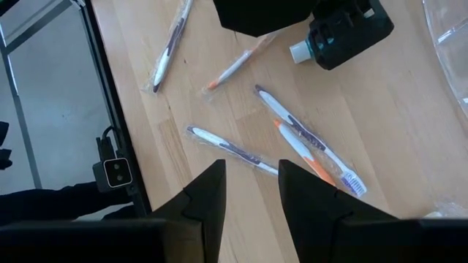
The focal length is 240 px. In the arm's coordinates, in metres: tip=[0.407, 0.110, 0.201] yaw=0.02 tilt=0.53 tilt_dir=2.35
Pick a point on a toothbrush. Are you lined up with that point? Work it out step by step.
Toothbrush: pixel (352, 181)
Where the gripper would land: (302, 147)
Offset right in the image ≈ 0.056 m
Offset up in the image ≈ -0.039 m
Image right, in the arm's axes = (cos(yaw), sin(yaw)) = (cos(0.02), sin(0.02)) = (1.000, 0.020)
Image up, in the arm's axes = (-sin(yaw), cos(yaw)) = (-0.020, 1.000)
Move = offset right × image right + offset up × image up = 0.056 × (1.000, 0.020) + (-0.039) × (-0.020, 1.000) = (0.057, -0.038) m
New position = tip + move = (0.407, 0.110) + (0.057, -0.038) = (0.464, 0.072) m
Length of the move = √(0.057² + (-0.038)²) = 0.069 m
Lined up (within 0.02 m)? 0.069 ≥ 0.02, so no
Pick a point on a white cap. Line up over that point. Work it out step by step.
White cap: pixel (300, 50)
Where the gripper would land: (302, 147)
Offset right in the image ≈ -0.001 m
Offset up in the image ≈ 0.119 m
Image right, in the arm's axes = (cos(yaw), sin(yaw)) = (cos(0.02), sin(0.02)) = (1.000, 0.020)
Image up, in the arm's axes = (-sin(yaw), cos(yaw)) = (-0.020, 1.000)
Move = offset right × image right + offset up × image up = -0.001 × (1.000, 0.020) + 0.119 × (-0.020, 1.000) = (-0.003, 0.119) m
New position = tip + move = (0.407, 0.110) + (-0.003, 0.119) = (0.404, 0.229) m
Length of the move = √((-0.003)² + 0.119²) = 0.119 m
Lined up to begin with (within 0.02 m)? 0.119 ≥ 0.02, so no
